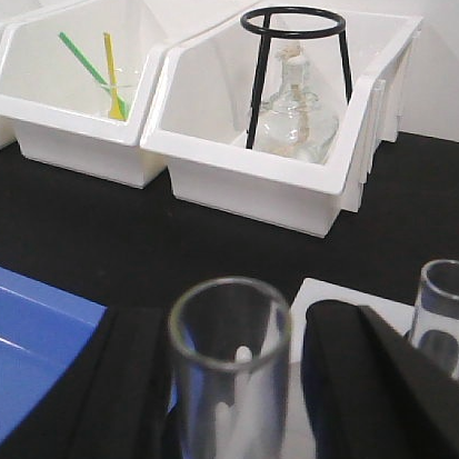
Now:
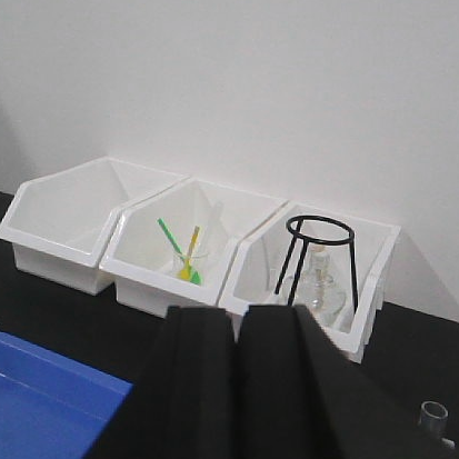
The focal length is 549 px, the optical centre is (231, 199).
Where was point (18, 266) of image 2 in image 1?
out of view
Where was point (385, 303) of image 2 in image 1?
[400, 134]
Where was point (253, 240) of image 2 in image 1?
[189, 46]
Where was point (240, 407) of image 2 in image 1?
on the gripper
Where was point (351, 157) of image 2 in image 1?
out of view
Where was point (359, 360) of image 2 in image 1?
[355, 208]
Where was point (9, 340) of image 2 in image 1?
out of view
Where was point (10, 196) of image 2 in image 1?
out of view
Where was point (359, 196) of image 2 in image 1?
out of view
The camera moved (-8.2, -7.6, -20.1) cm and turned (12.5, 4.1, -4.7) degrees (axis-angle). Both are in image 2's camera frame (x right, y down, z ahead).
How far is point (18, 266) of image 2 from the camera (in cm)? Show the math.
In image 1: out of view, so can't triangulate
Depth ~ 74.0 cm
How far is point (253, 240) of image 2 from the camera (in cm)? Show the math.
In image 1: (189, 46)
Lens distortion: small
Corrected for the turn = (189, 46) rotated by (-12.5, -4.1, 4.7) degrees = (159, 164)
Parallax in x = 159 - 253 = -94 px
Pixels from centre = 159 - 231 = -72 px
Depth = (focal length * move right - pixels from centre * move ahead) / parallax = (549 * (-8.2) - (-72) * (-20.1)) / (-94) = (-4501.8 - 1447.2) / (-94) = -5949 / (-94) = 63.3 cm
